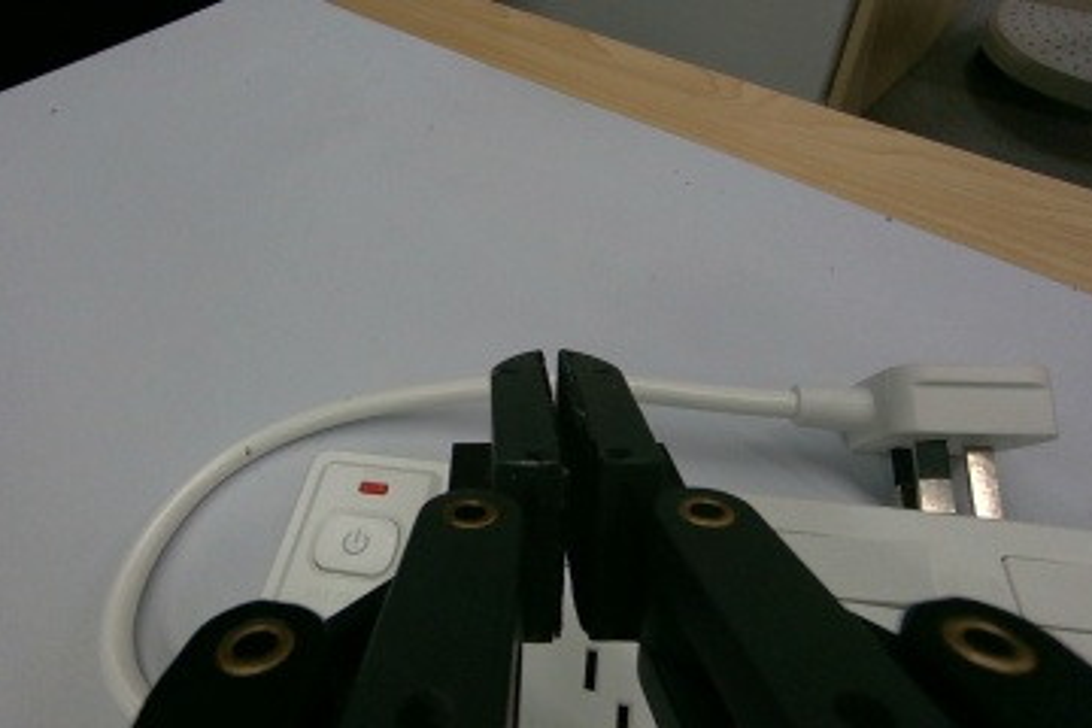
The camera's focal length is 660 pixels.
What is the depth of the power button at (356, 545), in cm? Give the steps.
Real span ≈ 1.2 cm
Edges: (352, 574), (361, 517)
Span in the image = sqrt((361 - 352)^2 + (574 - 517)^2) = 58 px
Depth = focal length * real span / span in the image = 660 * 1.2 / 58 = 13.7 cm
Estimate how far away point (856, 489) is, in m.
0.17
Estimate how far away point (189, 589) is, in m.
0.17
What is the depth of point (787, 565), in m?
0.06
